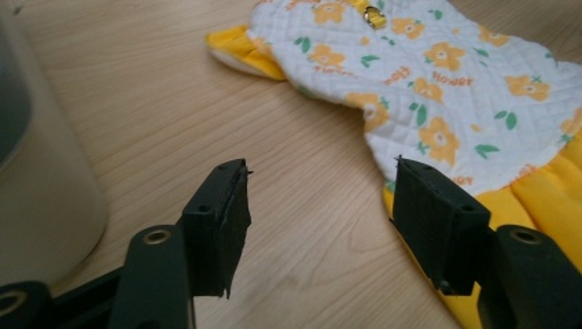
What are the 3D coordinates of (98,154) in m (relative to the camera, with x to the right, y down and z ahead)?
(-0.118, -0.006, 0.180)

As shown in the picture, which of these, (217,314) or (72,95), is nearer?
(217,314)

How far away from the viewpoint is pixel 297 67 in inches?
7.95

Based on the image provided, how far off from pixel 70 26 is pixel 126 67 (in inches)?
3.18

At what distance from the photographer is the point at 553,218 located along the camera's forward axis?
159mm

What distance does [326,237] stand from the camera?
0.157 meters

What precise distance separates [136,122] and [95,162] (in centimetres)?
3.5

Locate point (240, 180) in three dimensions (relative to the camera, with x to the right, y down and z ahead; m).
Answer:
(-0.015, 0.005, 0.091)

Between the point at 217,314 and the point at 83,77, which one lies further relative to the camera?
the point at 83,77

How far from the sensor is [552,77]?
0.733ft

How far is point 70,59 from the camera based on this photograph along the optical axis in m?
0.227

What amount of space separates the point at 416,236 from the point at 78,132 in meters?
0.205

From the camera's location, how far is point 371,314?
0.137 metres

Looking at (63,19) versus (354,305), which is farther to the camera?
(63,19)

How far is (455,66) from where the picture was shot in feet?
0.740

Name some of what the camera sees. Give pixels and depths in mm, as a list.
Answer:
- yellow skirt (542, 199): 166 mm

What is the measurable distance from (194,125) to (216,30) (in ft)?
0.352

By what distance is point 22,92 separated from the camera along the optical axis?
9.5cm
